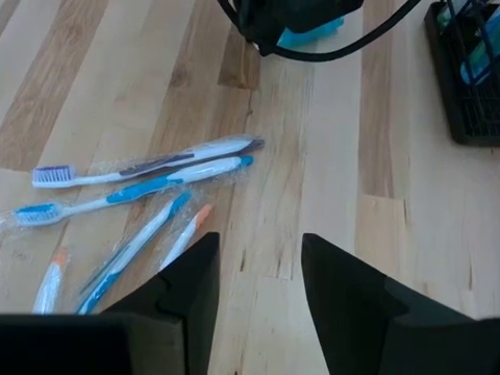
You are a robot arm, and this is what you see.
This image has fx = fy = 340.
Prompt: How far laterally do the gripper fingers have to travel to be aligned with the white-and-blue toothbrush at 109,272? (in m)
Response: Approximately 0.095 m to the left.

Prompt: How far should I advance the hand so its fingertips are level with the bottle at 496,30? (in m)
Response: Something like 0.196 m.

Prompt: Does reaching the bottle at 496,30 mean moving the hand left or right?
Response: Right, that's it.

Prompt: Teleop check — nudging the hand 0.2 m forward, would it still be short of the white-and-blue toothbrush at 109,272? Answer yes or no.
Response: No

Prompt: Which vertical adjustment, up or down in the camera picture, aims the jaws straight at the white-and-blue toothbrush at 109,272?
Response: That's a move down.

